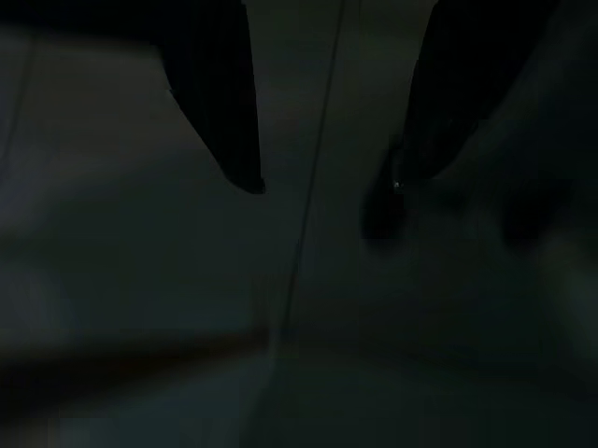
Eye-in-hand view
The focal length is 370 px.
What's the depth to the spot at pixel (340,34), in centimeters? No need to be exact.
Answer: 61 centimeters or so.
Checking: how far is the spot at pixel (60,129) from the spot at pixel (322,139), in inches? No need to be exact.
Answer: Looks like 25 inches.
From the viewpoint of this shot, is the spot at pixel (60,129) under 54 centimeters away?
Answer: No.
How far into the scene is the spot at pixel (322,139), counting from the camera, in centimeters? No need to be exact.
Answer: 62 centimeters.
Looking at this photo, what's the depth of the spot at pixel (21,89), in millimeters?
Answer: It's about 853 millimeters away.
